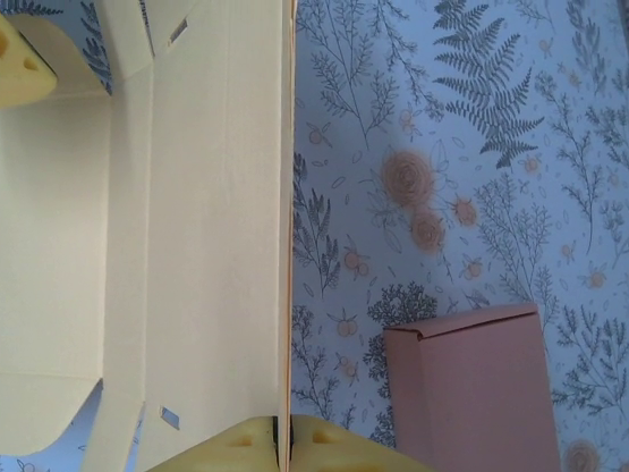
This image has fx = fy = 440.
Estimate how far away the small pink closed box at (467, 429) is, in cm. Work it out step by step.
Real span ≈ 11.2 cm
Endpoints: (395, 439), (554, 417)
Span in pixels = √((554 − 395)² + (439 − 417)²) = 161 px
Depth = focal length × real span ÷ span in pixels = 440 × 11.2 ÷ 161 = 30.6 cm
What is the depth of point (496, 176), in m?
0.356
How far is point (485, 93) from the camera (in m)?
0.357
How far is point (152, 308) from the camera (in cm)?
16.3
